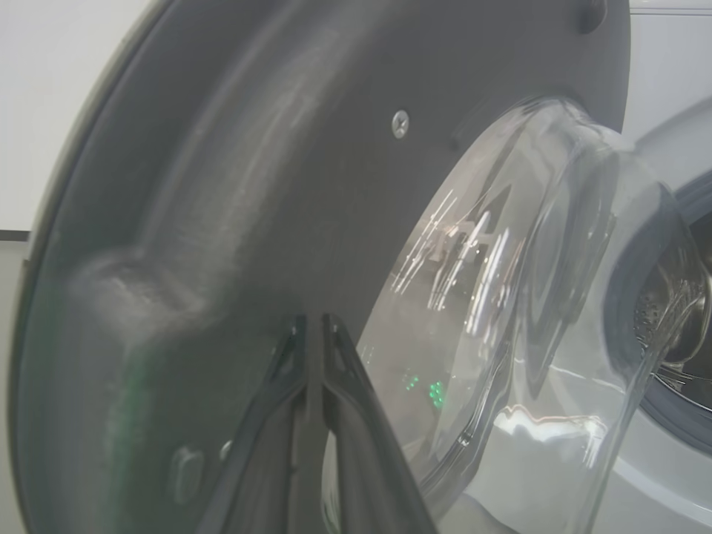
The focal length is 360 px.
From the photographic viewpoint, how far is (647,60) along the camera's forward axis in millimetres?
357

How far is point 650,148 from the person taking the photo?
14.71 inches

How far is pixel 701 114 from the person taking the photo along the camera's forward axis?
34.6 centimetres

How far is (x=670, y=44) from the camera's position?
34.5cm

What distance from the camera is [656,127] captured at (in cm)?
36.6
